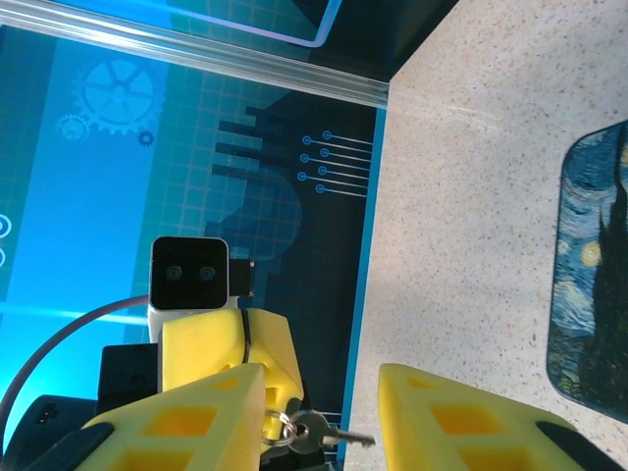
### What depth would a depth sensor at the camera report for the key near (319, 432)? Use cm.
Roughly 11.9 cm.

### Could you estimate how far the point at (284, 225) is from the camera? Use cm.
73.9 cm, roughly.

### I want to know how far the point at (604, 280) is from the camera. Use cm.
The camera is 16.8 cm from the point at (604, 280).

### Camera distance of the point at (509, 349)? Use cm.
Somewhere near 31.9 cm.

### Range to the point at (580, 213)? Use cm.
Estimated at 18.5 cm.

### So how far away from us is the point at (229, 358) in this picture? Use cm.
Approximately 12.5 cm.

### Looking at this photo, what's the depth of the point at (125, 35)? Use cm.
Maybe 67.8 cm.

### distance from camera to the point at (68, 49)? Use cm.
Estimated at 67.6 cm.

